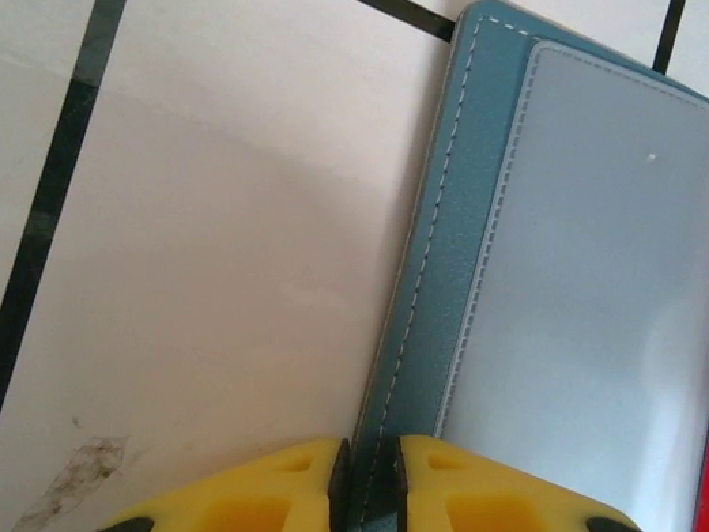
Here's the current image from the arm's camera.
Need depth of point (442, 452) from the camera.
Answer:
8.1 cm
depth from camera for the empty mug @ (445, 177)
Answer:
I can't see the empty mug here.
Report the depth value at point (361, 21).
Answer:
8.9 cm
